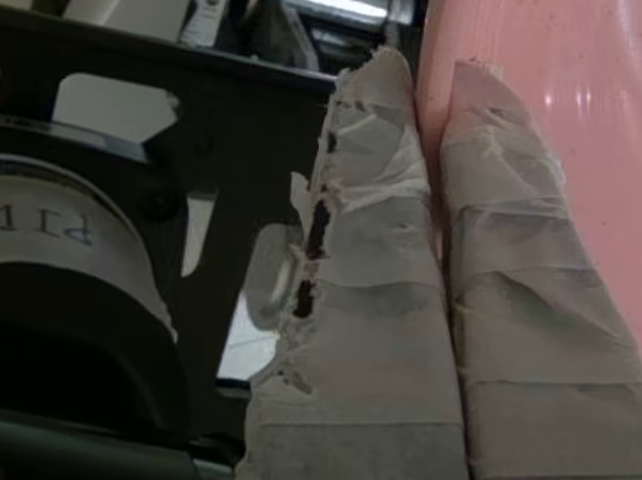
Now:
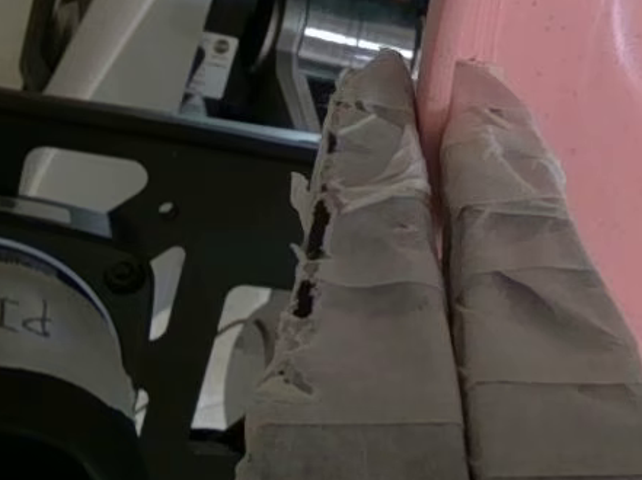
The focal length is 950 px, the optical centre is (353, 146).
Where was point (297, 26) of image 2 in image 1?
out of view
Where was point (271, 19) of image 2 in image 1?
out of view
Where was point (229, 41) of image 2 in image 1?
out of view
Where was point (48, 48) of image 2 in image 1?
out of view
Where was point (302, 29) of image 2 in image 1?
out of view
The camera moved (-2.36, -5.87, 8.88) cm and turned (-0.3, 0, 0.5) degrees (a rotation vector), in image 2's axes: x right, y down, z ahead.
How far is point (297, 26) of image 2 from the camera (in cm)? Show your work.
Same point in image 1: out of view, so can't triangulate
Depth ≈ 85.0 cm
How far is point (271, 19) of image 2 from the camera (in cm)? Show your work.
Same point in image 1: out of view, so can't triangulate
Depth ≈ 85.0 cm
